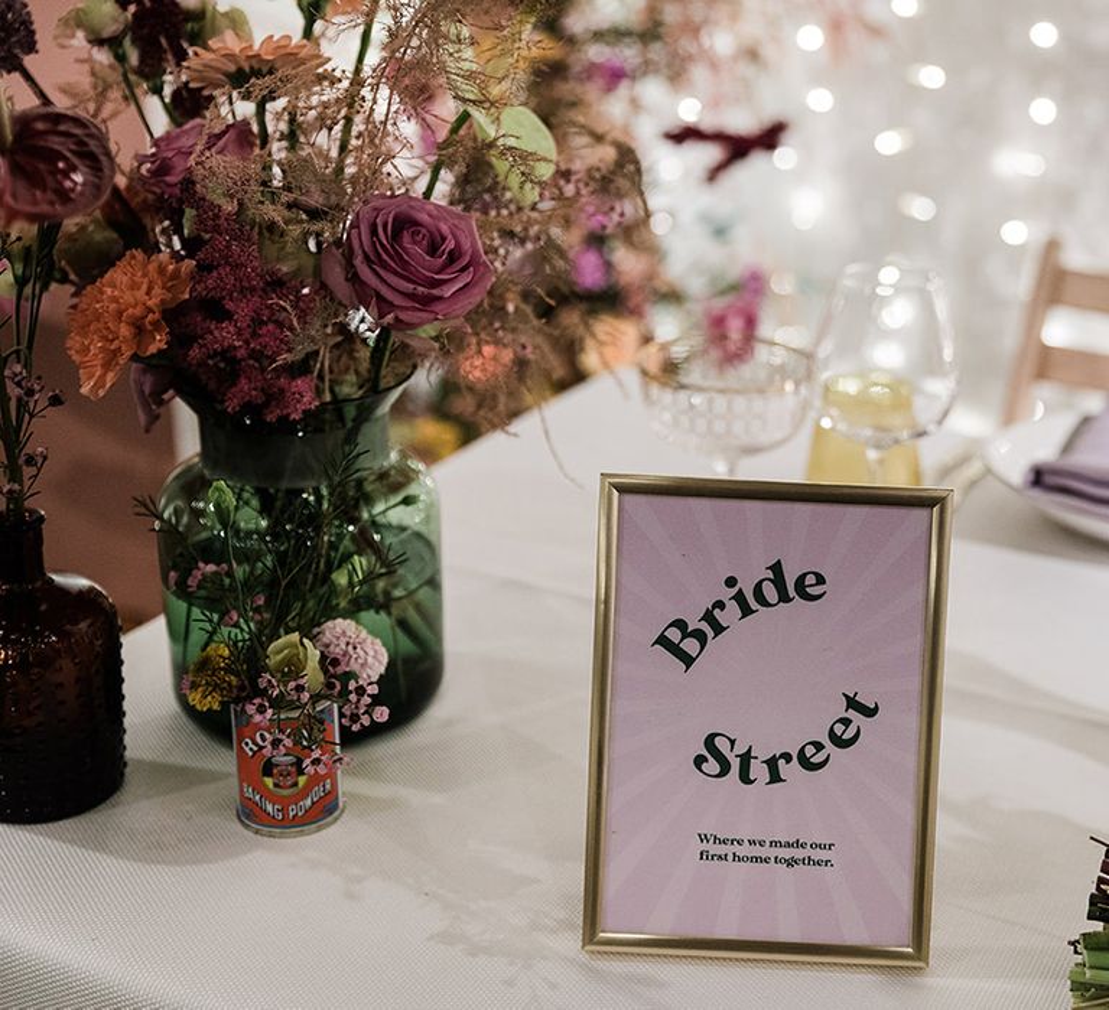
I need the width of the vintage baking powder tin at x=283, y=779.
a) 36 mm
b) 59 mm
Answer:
b
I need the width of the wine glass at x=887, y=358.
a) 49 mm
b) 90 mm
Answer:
b
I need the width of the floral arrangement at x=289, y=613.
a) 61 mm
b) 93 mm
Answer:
b
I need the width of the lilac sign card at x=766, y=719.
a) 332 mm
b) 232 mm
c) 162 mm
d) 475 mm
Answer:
c
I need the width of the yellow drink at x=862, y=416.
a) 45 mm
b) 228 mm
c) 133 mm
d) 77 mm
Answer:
d
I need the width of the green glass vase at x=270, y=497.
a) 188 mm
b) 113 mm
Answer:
a
